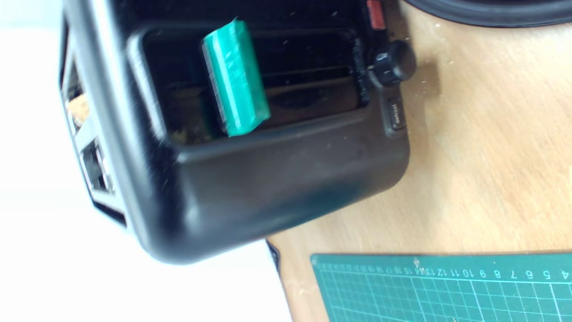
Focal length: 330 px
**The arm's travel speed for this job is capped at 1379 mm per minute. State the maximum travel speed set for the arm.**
The arm's travel speed is capped at 1379 mm per minute.

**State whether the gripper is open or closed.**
I can't tell, because no gripper fingers are clearly visible in the photo.

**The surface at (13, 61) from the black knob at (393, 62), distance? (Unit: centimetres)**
66.2

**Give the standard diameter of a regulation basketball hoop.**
A regulation basketball hoop is 18 inches, or about 46 cm, in diameter.

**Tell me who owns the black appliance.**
Can't tell from the photo.

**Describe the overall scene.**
A black appliance that looks like a toaster sits on a light wooden surface, with a shiny green object at its slot. A green cutting mat with grid lines and numbers lies nearby, and the curved rim of a black object shows at the top right. The area at the lower left is bright white.

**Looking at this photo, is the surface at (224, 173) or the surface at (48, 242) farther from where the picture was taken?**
surface at (48, 242)

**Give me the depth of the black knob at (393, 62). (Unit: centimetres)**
27.2

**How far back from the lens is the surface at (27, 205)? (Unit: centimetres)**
57.7

